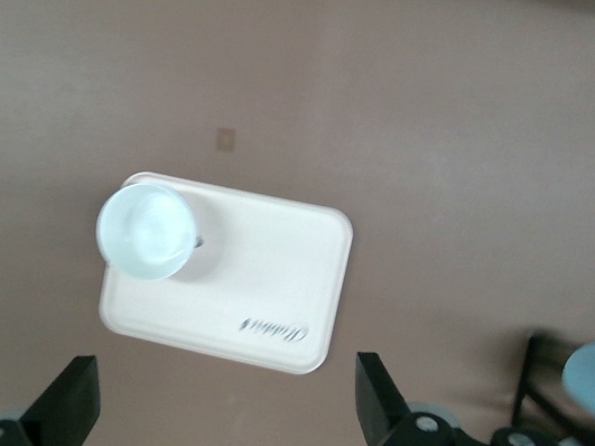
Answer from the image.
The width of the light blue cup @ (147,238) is 12 cm.
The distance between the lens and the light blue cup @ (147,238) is 56 cm.
